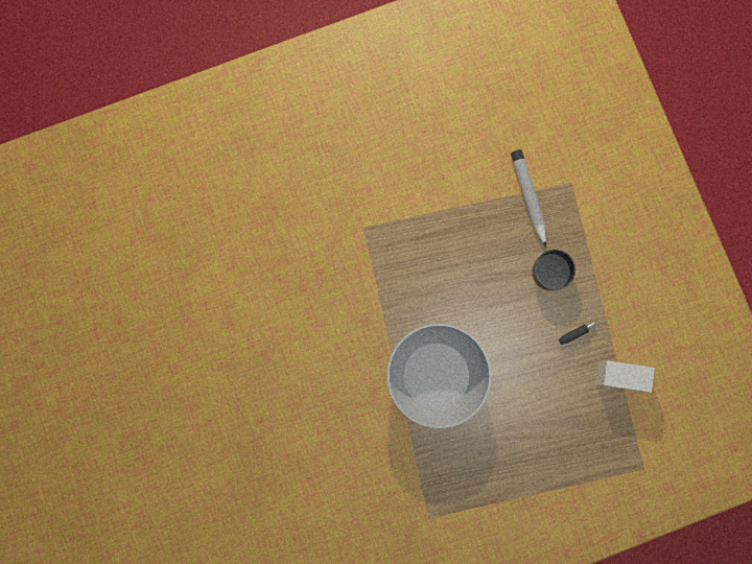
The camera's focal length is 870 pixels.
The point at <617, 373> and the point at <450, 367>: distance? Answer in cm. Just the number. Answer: 19
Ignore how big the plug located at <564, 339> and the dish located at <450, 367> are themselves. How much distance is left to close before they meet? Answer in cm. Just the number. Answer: 10
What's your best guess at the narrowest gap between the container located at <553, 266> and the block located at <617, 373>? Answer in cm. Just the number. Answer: 9
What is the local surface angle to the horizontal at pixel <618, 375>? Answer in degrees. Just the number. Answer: 0
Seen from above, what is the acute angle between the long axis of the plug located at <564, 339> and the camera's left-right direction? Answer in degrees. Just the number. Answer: 27
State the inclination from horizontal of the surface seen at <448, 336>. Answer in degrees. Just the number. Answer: 63
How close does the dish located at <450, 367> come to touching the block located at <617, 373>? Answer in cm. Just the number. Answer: 13
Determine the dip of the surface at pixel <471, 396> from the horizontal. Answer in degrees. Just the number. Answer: 62
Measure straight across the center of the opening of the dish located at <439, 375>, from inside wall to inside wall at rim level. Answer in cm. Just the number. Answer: 11
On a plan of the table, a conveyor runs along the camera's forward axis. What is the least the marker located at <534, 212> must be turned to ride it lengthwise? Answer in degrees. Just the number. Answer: 16
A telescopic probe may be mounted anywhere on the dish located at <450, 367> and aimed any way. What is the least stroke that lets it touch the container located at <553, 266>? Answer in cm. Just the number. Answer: 10
